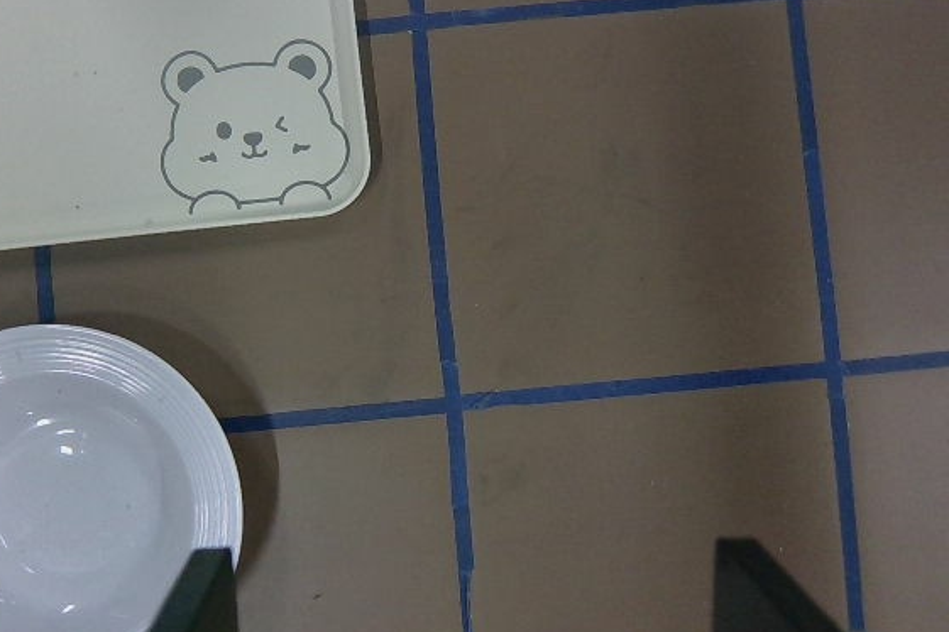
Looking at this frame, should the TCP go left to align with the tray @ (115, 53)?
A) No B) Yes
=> B
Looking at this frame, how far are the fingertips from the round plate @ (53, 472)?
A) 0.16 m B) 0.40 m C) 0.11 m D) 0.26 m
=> B
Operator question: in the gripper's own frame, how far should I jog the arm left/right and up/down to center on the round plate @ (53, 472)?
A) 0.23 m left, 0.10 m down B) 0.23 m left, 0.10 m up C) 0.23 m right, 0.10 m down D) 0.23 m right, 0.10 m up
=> A
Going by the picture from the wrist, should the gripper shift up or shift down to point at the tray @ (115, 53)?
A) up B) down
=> A
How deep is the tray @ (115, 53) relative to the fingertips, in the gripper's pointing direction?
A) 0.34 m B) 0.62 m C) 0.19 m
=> A
